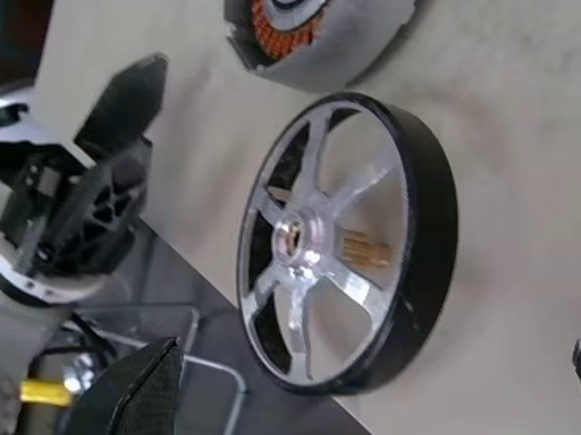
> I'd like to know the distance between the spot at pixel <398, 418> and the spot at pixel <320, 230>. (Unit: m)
0.058 meters
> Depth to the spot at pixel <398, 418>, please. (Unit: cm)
17.4 centimeters
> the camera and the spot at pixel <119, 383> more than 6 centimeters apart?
yes
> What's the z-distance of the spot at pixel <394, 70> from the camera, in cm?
20.4 centimeters
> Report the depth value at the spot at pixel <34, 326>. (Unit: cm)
34.6 centimeters
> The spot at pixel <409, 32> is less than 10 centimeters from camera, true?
no
